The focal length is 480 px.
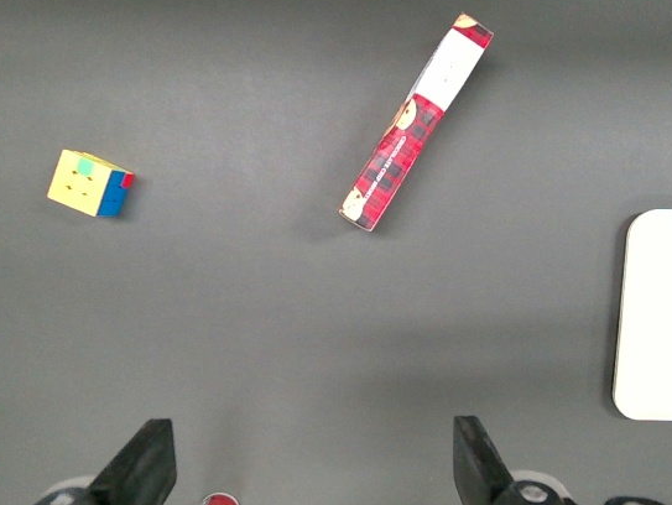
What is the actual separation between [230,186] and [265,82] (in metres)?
0.13

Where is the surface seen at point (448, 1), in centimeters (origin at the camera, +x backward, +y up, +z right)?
(-55.1, 28.6, 12.9)

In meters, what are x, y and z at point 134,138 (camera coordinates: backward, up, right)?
(-0.565, 0.133, -0.235)

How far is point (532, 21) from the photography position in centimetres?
55.2

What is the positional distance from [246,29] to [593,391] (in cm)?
60.8

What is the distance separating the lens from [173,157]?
566 mm

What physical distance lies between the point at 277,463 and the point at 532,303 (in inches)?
14.88

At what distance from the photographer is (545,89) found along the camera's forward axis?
55.9cm

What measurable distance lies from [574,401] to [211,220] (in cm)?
50.4

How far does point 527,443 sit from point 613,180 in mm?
344

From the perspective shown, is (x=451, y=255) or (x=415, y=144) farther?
(x=451, y=255)

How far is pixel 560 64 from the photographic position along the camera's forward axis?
55.6 centimetres

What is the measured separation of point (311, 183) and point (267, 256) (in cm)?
10.1

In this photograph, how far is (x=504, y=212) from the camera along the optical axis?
57.6 cm

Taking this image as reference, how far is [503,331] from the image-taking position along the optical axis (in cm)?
58.8

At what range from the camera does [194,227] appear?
57.4cm

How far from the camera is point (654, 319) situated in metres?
0.59

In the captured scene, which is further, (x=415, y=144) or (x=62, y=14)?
(x=62, y=14)

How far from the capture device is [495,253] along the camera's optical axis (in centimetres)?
58.0

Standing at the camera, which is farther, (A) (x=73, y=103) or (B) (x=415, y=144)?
(A) (x=73, y=103)

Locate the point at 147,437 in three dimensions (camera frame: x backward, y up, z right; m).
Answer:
(-0.133, -0.052, -0.053)
